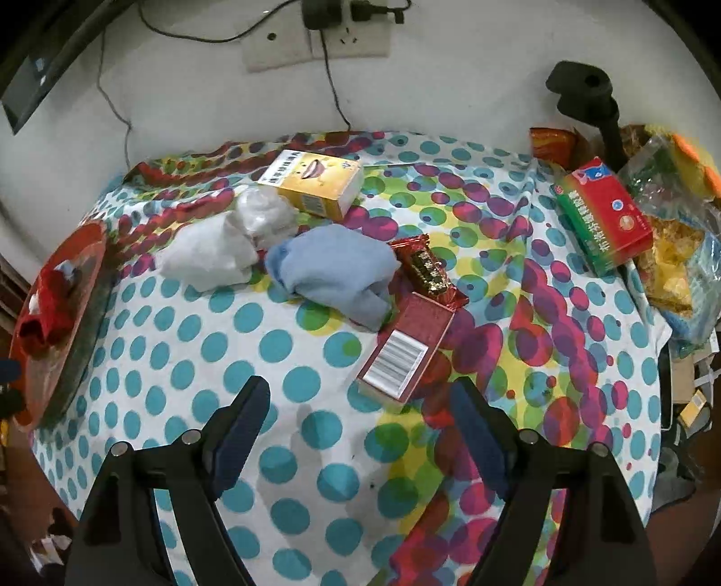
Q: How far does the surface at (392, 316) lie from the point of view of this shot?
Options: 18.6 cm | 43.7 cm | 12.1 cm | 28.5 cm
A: 18.6 cm
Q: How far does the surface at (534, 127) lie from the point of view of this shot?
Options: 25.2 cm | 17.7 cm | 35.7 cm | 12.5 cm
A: 25.2 cm
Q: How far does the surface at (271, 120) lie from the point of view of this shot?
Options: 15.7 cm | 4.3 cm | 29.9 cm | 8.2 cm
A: 29.9 cm
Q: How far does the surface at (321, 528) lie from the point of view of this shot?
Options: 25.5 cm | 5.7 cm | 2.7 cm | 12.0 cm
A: 12.0 cm
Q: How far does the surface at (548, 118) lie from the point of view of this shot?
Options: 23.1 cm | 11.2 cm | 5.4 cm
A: 23.1 cm
